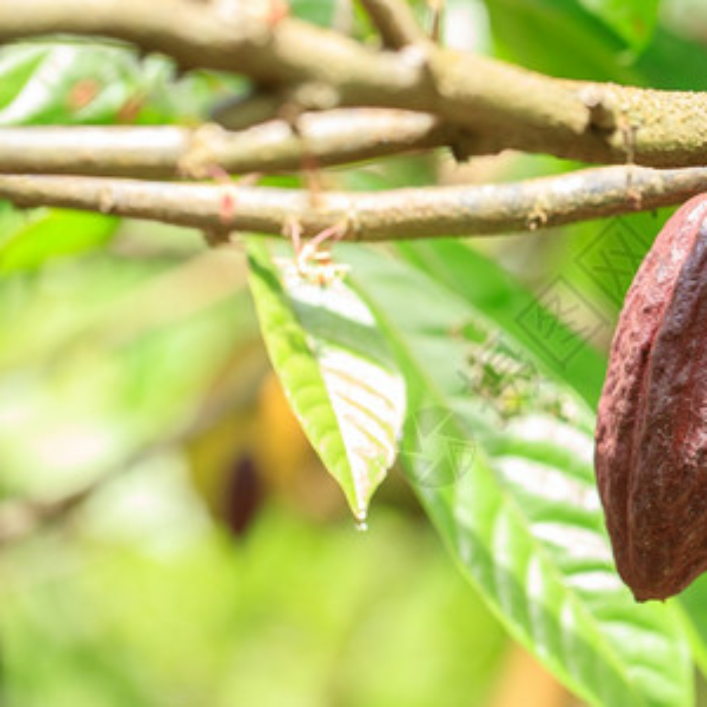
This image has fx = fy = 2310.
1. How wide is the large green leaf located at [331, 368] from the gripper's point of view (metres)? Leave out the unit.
0.05
